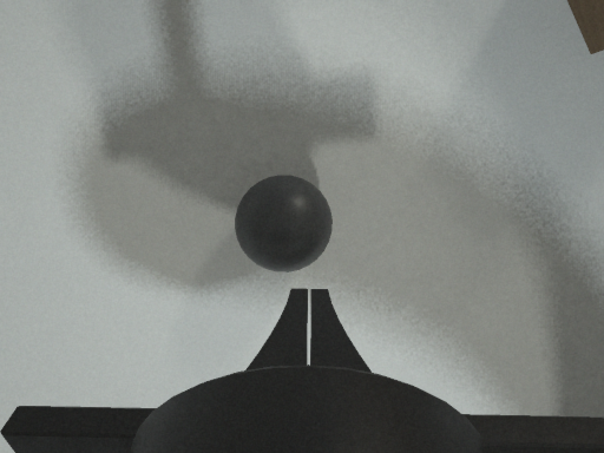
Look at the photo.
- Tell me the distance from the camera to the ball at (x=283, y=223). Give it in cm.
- 14 cm.
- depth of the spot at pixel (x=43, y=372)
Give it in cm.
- 18 cm.
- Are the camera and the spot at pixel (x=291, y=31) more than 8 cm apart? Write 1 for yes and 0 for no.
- 1
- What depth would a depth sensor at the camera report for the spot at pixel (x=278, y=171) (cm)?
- 18 cm.
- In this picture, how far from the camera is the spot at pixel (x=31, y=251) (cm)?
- 17 cm.
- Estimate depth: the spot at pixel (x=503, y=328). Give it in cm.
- 21 cm.
